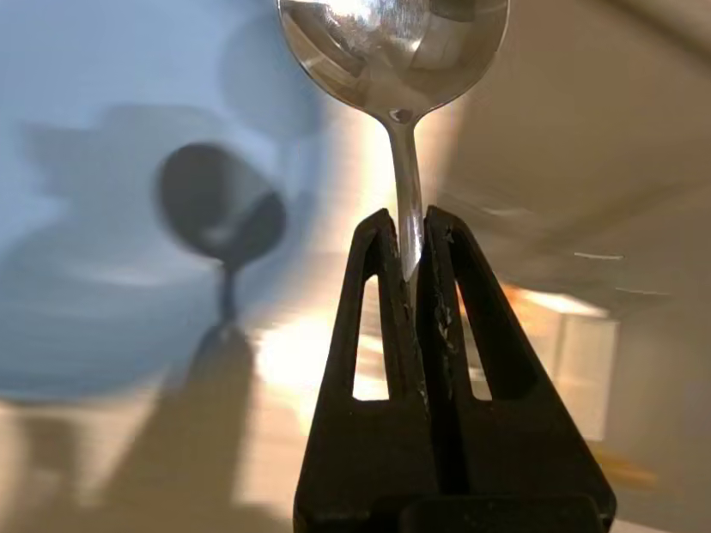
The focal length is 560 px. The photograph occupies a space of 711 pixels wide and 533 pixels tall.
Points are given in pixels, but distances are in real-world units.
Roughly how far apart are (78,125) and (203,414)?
0.415 ft

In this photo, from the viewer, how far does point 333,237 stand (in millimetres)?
248

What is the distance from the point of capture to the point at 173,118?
0.230 m

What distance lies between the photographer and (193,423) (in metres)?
0.219

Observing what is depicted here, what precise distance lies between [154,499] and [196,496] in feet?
0.050

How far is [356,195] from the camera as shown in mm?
254

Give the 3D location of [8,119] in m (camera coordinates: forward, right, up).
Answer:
(0.216, -0.136, 0.058)

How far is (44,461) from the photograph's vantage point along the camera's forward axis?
20.2 centimetres

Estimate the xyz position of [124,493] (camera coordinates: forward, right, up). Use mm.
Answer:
(209, -87, -85)

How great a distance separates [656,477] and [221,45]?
48.9 cm

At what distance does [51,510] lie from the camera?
20.0 centimetres

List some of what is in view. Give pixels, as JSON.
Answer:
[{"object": "spoon", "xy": [393, 24]}]

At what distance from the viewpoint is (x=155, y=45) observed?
234mm

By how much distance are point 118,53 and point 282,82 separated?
6.9 cm

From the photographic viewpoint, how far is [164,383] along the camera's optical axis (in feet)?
0.714
